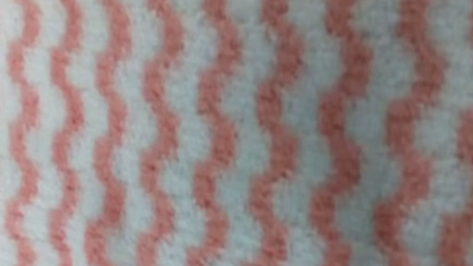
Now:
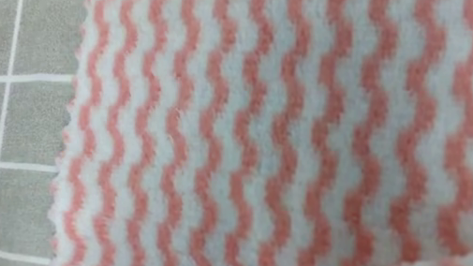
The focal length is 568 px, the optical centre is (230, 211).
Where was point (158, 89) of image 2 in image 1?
out of view
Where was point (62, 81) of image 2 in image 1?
out of view
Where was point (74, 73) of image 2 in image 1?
out of view
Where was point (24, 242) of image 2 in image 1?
out of view
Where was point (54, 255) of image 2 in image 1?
out of view
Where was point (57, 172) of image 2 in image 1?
out of view
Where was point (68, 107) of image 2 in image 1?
out of view
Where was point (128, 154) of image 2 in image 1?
out of view
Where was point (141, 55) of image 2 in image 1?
out of view
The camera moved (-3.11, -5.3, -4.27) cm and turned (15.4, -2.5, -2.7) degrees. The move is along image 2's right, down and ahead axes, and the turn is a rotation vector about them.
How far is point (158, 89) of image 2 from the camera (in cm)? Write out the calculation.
Match in image 1: out of view, so can't triangulate
Depth by eye ≈ 21.5 cm
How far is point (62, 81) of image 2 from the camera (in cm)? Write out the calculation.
Match in image 1: out of view, so can't triangulate
Depth by eye ≈ 23.9 cm
